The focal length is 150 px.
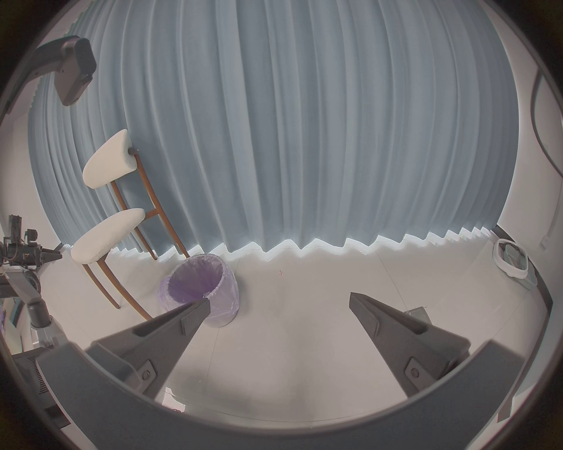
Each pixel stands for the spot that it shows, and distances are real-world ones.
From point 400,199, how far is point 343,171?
0.393 metres

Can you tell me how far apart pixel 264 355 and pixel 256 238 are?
22.93 inches

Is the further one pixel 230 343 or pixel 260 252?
pixel 260 252

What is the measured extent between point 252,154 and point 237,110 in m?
0.182

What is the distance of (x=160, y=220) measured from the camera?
818 mm

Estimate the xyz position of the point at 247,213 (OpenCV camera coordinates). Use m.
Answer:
(-0.182, -0.068, 0.801)

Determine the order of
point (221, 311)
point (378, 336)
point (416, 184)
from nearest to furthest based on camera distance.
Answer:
point (378, 336) < point (221, 311) < point (416, 184)

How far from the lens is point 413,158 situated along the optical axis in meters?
0.542

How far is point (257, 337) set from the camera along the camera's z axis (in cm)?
49.6

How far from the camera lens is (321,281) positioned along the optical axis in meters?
0.694

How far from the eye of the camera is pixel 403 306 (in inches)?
19.88

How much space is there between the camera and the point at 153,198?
0.590m

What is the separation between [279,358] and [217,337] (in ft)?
0.858

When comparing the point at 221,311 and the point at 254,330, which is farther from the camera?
the point at 254,330

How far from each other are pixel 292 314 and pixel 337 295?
216mm

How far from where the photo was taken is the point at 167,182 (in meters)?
0.696

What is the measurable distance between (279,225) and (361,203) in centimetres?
44.7

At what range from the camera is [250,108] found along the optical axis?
46.9 cm

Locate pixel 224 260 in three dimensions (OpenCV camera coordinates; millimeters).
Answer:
(-345, 205, 877)

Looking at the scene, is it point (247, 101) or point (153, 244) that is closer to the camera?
point (247, 101)

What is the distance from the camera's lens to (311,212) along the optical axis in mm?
770

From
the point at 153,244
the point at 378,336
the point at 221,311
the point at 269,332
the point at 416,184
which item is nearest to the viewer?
the point at 378,336

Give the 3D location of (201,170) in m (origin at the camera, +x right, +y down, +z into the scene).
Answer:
(-0.343, -0.239, 0.582)
